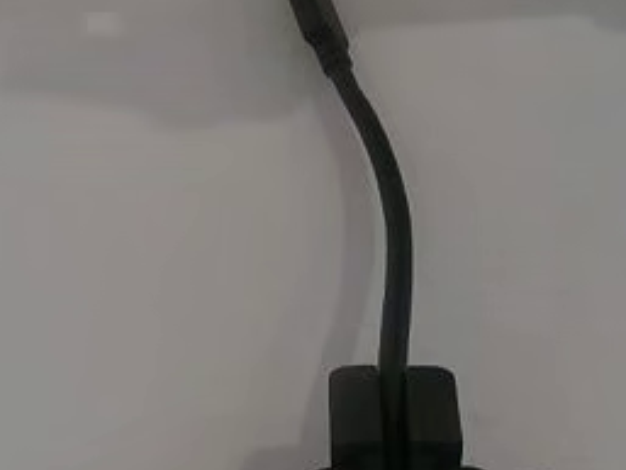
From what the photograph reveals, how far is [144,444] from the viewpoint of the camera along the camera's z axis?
19.5 cm

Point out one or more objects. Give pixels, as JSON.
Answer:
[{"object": "cable", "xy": [395, 227]}]

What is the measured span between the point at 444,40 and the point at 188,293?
9.2 centimetres

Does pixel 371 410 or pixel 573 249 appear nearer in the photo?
pixel 371 410

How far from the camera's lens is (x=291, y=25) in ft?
0.838

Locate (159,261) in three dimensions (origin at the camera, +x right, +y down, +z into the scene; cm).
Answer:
(-3.5, 0.6, 22.1)

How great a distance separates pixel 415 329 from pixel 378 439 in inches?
1.80

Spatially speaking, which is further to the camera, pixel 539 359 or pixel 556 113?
pixel 556 113

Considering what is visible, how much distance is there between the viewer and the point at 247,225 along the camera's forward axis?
223 mm

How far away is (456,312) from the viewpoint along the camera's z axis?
0.202 meters

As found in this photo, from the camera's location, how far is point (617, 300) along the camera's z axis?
0.647 ft

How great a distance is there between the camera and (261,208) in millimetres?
225

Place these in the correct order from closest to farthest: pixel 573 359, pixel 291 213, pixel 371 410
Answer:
pixel 371 410 < pixel 573 359 < pixel 291 213

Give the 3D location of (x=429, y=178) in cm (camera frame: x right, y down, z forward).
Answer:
(2.7, -1.2, 22.1)

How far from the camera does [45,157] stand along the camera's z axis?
242 millimetres

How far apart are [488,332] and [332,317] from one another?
0.033 meters

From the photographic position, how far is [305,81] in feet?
0.800

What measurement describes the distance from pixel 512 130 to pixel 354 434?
0.318ft
